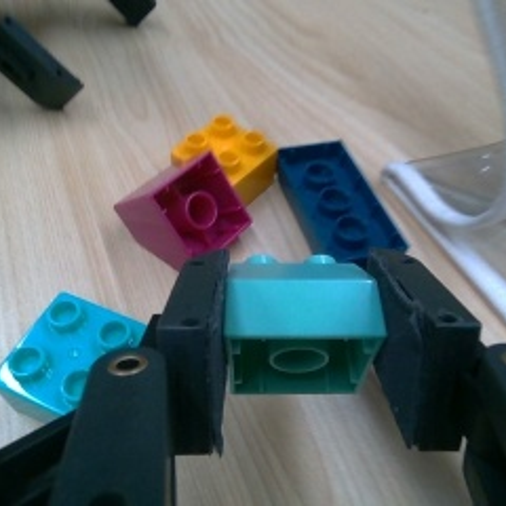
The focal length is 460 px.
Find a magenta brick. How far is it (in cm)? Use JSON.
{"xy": [182, 213], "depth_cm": 15.8}
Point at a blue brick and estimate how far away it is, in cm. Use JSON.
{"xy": [346, 226], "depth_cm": 17.6}
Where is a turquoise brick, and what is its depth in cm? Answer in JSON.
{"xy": [302, 308], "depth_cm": 8.2}
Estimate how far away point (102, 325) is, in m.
0.13
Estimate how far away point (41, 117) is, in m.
0.22
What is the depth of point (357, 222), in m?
0.17
